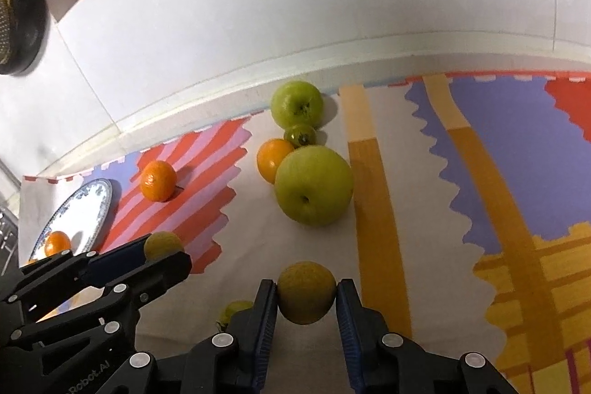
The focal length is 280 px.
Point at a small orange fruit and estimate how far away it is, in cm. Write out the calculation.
Position in the image: (275, 149)
Edge pixels: (261, 174), (282, 139)
Span in pixels = √((282 - 261)² + (174 - 139)²) = 41 px
Actual span ≈ 3.2 cm
Depth = focal length · actual span / span in pixels = 280 · 3.2 / 41 = 21.9 cm
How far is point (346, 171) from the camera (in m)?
0.160
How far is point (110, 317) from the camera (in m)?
0.089
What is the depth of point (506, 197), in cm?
15.4
